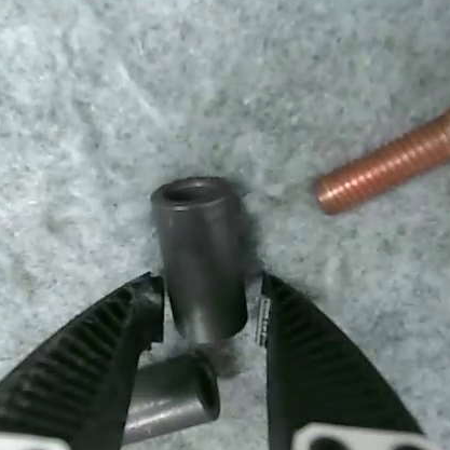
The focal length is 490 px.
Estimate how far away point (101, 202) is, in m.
0.124
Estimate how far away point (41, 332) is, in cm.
14.3
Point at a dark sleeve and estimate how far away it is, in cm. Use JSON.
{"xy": [199, 254], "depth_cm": 10.8}
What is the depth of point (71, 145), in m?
0.119
